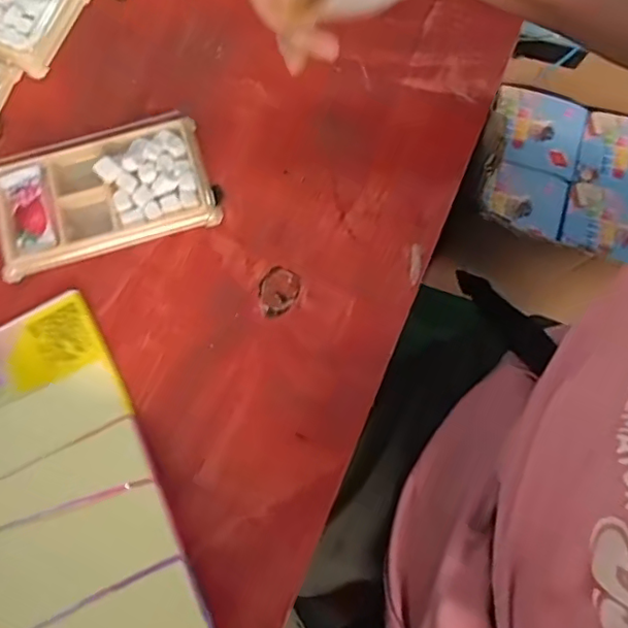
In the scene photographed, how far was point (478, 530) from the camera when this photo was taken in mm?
352

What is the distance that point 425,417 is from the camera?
46.7 cm

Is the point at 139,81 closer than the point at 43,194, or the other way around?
the point at 43,194

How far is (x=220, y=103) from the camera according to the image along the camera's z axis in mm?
393

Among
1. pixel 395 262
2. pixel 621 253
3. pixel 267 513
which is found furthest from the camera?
pixel 621 253

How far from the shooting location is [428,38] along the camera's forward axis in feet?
1.353

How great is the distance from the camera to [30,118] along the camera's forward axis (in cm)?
37.9

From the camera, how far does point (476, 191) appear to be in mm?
760

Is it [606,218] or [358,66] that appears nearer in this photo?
[358,66]

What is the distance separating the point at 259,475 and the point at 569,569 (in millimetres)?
153

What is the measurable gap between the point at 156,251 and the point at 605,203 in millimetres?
832

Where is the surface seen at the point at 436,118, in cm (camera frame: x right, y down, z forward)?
(8.2, -13.3, 39.4)

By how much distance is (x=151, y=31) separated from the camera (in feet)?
1.327

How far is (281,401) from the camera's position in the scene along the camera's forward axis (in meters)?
0.348

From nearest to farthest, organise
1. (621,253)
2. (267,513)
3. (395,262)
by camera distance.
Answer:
(267,513) → (395,262) → (621,253)

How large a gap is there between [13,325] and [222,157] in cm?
16.9

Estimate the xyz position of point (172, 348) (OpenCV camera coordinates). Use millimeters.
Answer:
(-85, 20, 348)

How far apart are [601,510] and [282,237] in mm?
217

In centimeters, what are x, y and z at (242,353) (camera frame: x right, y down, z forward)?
(-4.3, 2.3, 35.2)

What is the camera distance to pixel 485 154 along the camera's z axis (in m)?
0.778

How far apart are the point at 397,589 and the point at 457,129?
0.294m

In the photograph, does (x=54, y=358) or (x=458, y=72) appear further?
(x=458, y=72)

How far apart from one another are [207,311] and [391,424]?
0.593 feet
